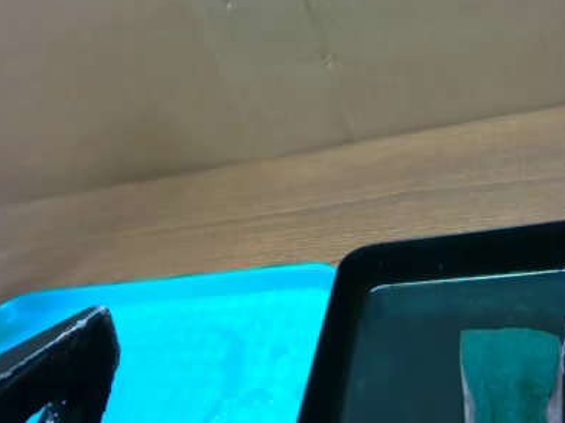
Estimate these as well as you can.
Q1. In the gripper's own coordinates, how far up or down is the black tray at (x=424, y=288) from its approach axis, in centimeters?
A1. 16.6cm down

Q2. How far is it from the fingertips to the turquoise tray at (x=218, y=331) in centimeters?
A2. 32.6cm

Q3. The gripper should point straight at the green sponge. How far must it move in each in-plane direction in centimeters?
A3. 9.1cm to the right and 13.1cm down

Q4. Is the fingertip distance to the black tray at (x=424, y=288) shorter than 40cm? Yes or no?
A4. Yes

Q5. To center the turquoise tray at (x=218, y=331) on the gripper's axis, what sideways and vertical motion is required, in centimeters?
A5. 10.0cm to the left and 21.8cm down

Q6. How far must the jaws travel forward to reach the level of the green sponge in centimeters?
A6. 11.6cm

